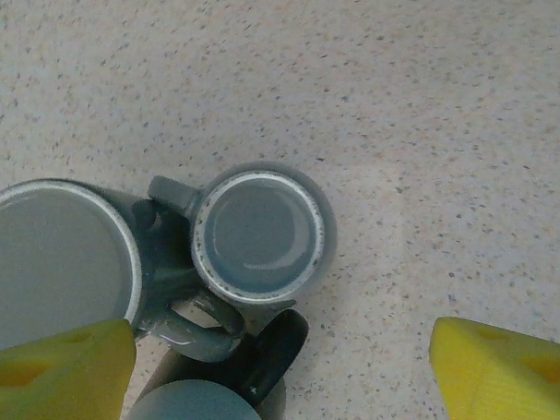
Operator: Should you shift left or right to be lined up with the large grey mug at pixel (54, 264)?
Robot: left
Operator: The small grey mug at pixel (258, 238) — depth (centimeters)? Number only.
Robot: 14.5
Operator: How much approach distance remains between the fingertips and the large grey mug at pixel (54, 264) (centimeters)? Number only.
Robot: 4.3
